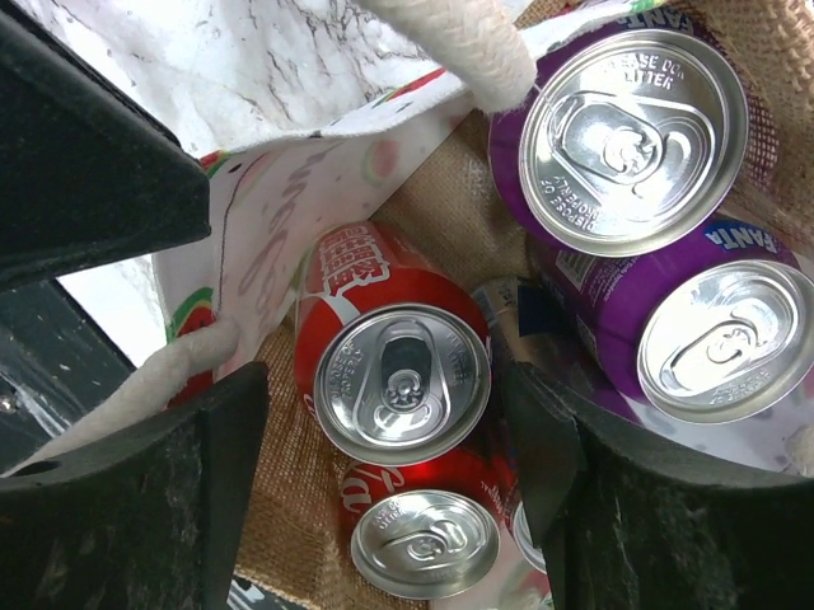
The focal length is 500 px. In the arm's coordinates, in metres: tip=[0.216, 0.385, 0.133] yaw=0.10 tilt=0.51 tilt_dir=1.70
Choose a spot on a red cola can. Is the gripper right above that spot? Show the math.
Red cola can: pixel (391, 352)
Where the gripper would land: (386, 368)
Error right in the image ≈ 0.001 m
Error up in the image ≈ 0.005 m
Image right, in the arm's axes = (cos(yaw), sin(yaw)) = (cos(0.10), sin(0.10)) = (0.995, 0.100)
Image up, in the arm's axes = (-sin(yaw), cos(yaw)) = (-0.100, 0.995)
Move = error right · image right + error up · image up = 0.001 · (0.995, 0.100) + 0.005 · (-0.100, 0.995) = (0.000, 0.005) m
Target = tip + move = (0.216, 0.385) + (0.000, 0.005) = (0.216, 0.390) m
Length of the move = √(0.000² + 0.005²) = 0.005 m
Lined up (within 0.02 m)? 0.005 < 0.02, so yes
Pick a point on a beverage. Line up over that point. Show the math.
Beverage: pixel (617, 158)
Where the gripper would land: (386, 368)
Error right in the image ≈ 0.059 m
Error up in the image ≈ 0.060 m
Image right, in the arm's axes = (cos(yaw), sin(yaw)) = (cos(0.10), sin(0.10)) = (0.995, 0.100)
Image up, in the arm's axes = (-sin(yaw), cos(yaw)) = (-0.100, 0.995)
Move = error right · image right + error up · image up = 0.059 · (0.995, 0.100) + 0.060 · (-0.100, 0.995) = (0.053, 0.066) m
Target = tip + move = (0.216, 0.385) + (0.053, 0.066) = (0.269, 0.451) m
Length of the move = √(0.053² + 0.066²) = 0.085 m
Lined up before moving (within 0.02 m)? 0.085 ≥ 0.02, so no
